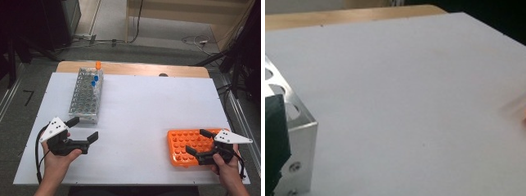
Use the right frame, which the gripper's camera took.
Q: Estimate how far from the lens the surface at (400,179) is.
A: 24.6 centimetres.
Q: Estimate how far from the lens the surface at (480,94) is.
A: 39.7 centimetres.
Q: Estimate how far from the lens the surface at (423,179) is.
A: 25.2 centimetres.
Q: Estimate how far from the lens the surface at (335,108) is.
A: 30.2 centimetres.
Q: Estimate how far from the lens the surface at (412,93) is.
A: 36.2 centimetres.
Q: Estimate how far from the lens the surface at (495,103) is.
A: 38.7 centimetres.
